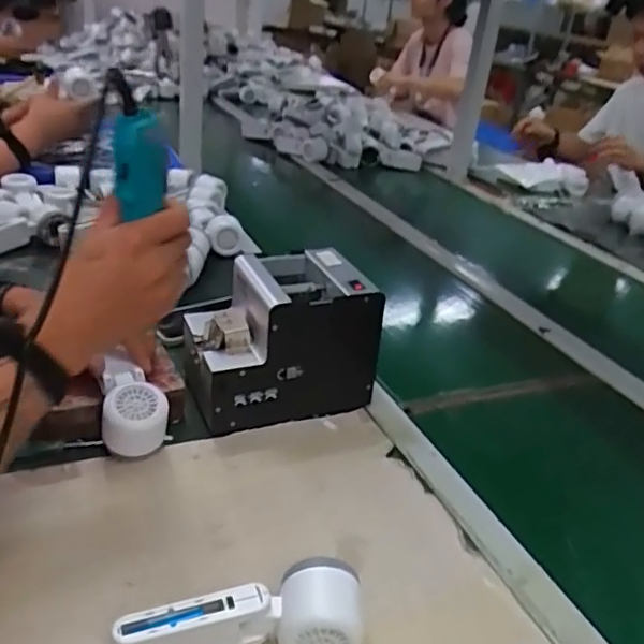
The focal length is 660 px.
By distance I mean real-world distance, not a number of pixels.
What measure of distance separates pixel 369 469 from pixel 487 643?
0.633 ft

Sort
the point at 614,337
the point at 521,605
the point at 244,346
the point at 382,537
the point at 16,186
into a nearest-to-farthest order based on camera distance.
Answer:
the point at 521,605 → the point at 382,537 → the point at 244,346 → the point at 16,186 → the point at 614,337

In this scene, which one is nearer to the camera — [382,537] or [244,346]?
[382,537]

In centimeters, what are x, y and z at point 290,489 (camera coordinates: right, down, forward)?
(-3.0, 15.7, 61.4)

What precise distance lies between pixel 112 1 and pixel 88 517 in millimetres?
1903

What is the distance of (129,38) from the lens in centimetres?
213.1

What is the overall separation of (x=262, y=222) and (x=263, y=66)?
65.8 centimetres

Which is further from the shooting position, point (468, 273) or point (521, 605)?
point (468, 273)

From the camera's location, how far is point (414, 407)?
0.74 metres

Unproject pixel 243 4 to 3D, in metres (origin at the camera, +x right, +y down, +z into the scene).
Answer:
(-0.274, -1.104, 2.285)

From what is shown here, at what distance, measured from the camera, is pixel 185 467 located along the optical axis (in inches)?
24.34

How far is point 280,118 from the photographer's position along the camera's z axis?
172.7 centimetres

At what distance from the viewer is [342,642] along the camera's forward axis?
17.15 inches

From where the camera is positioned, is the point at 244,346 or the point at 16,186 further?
the point at 16,186

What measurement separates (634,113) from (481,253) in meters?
0.51

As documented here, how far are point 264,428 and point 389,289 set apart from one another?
1.50 meters

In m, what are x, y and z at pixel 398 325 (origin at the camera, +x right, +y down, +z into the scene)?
(0.259, 0.013, 2.214)

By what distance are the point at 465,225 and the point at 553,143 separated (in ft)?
1.03

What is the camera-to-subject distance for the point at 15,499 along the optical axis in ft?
1.80

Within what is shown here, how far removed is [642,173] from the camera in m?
1.48

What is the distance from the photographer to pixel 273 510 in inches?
23.30

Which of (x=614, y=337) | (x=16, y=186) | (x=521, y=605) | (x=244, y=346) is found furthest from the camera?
(x=614, y=337)

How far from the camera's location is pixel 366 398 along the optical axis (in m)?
0.71
